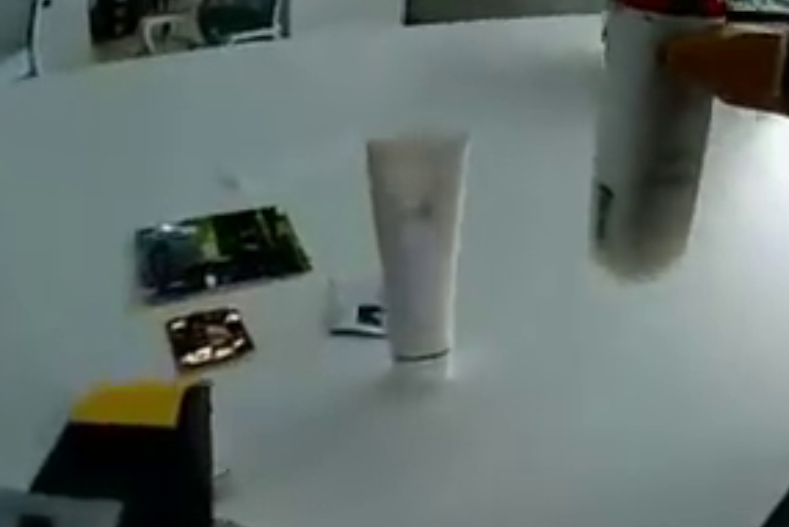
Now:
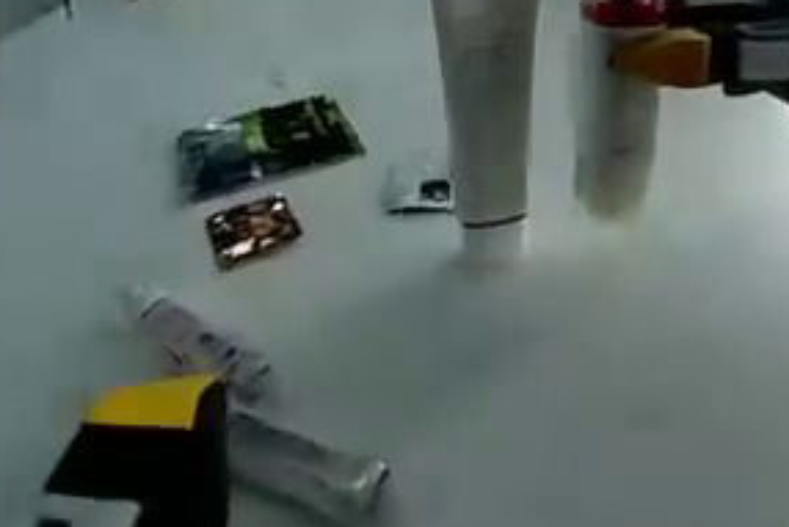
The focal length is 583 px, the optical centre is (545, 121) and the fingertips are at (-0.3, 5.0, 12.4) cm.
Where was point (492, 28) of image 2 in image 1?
[417, 194]
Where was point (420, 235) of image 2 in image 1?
[358, 357]
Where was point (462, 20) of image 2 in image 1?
[391, 194]
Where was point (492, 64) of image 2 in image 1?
[417, 219]
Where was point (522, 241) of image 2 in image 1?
[448, 369]
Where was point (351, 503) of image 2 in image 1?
out of view
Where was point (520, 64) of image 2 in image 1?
[442, 223]
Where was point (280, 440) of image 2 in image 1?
out of view
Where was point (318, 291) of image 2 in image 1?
[269, 401]
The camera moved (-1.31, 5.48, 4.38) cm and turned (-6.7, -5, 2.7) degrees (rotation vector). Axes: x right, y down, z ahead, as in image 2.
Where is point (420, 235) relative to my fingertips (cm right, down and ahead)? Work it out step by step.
Match in image 1: (358, 357)
Lens distortion: too large to triangulate
Estimated depth ≈ 36.5 cm
Right of the camera ≈ -8.1 cm
Down from the camera ≈ 7.4 cm
Offset = (right, down, depth) - fingertips = (-8.1, 7.4, 36.5) - (-0.3, 5.0, 12.4) = (-7.8, 2.4, 24.1) cm
Would closing now pinch that exact spot? no
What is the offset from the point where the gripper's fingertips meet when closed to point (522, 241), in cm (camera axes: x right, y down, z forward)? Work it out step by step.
Match in image 1: (448, 369)
Lens distortion: too large to triangulate
Estimated depth ≈ 35.0 cm
Right of the camera = (x - centre x) * depth / focal length = (522 - 545) * 35.0 / 583 = -1.4 cm
Down from the camera = (y - centre y) * depth / focal length = (241 - 121) * 35.0 / 583 = 7.2 cm
Offset = (right, down, depth) - fingertips = (-1.4, 7.2, 35.0) - (-0.3, 5.0, 12.4) = (-1.1, 2.2, 22.6) cm
Would closing now pinch that exact spot? no
